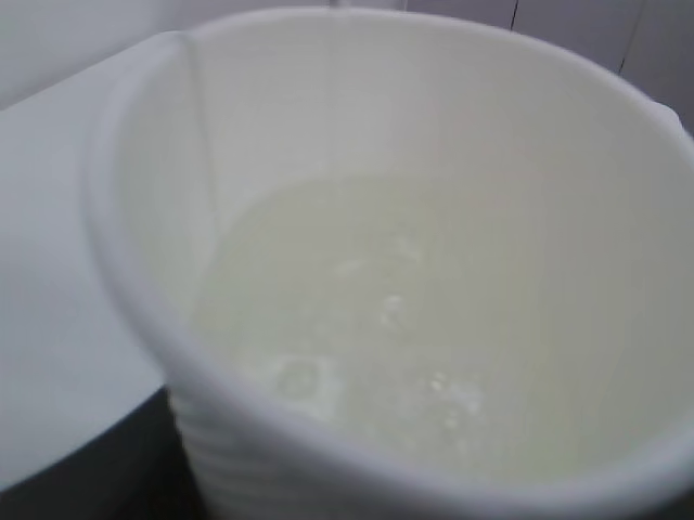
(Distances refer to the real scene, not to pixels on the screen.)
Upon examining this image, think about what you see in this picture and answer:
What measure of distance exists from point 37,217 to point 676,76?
4.735ft

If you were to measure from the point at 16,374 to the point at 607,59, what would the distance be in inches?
57.31

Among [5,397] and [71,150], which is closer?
[5,397]

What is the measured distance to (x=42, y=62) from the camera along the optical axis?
0.51m

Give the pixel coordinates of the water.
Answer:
[369, 337]

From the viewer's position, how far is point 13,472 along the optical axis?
214 mm

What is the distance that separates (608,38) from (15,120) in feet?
4.35

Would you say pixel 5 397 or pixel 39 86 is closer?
pixel 5 397

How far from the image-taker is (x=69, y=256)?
319 millimetres

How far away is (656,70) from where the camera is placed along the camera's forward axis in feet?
4.34

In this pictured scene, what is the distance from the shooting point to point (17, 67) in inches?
18.92

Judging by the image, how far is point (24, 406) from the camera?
0.24 meters

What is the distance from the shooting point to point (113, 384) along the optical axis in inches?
9.86

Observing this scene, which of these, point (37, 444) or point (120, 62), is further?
point (120, 62)

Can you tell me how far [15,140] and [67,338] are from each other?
0.23 metres

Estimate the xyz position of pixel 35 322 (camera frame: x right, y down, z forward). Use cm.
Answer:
(-16.1, 4.1, 27.8)

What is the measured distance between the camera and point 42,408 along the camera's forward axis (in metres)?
0.24

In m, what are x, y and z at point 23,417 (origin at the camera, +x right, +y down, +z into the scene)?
(-0.141, 0.076, 0.235)
